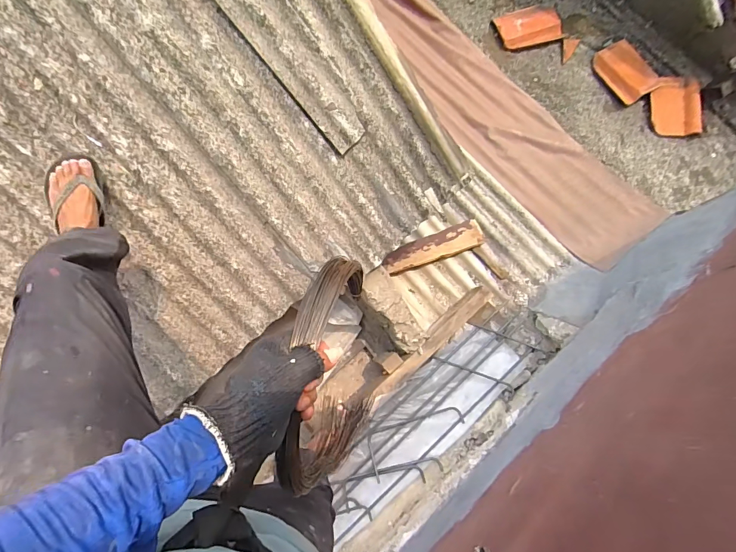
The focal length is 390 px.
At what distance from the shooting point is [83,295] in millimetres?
497

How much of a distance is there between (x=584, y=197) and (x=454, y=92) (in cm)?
71.4

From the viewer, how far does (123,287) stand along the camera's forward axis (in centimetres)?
95.3

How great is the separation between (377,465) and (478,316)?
0.609 metres

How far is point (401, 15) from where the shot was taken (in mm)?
1901

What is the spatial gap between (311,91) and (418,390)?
97.9 centimetres

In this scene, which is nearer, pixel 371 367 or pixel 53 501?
pixel 53 501

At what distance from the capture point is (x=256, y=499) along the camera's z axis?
1.860ft

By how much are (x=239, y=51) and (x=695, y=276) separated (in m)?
1.230

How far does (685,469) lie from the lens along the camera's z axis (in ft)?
1.750

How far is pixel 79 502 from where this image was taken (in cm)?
26.4

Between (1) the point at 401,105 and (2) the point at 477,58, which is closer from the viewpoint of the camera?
(1) the point at 401,105

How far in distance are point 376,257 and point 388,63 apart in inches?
20.59

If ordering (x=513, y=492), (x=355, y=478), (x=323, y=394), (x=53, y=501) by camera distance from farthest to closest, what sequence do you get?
(x=323, y=394)
(x=355, y=478)
(x=513, y=492)
(x=53, y=501)

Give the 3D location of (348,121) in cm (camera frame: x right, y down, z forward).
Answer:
(-5.3, -41.3, 104.1)

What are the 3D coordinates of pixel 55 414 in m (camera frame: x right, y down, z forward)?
(-0.332, 0.147, 0.414)

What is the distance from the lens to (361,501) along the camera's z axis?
1.253 m

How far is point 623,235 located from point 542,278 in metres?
0.316

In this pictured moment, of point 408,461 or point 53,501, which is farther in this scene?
point 408,461

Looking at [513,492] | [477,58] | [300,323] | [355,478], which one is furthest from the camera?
[477,58]

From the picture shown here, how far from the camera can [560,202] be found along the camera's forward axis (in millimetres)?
1607

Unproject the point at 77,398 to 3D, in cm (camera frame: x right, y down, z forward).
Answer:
(-32.0, 13.5, 42.9)

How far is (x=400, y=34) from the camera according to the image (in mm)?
1905
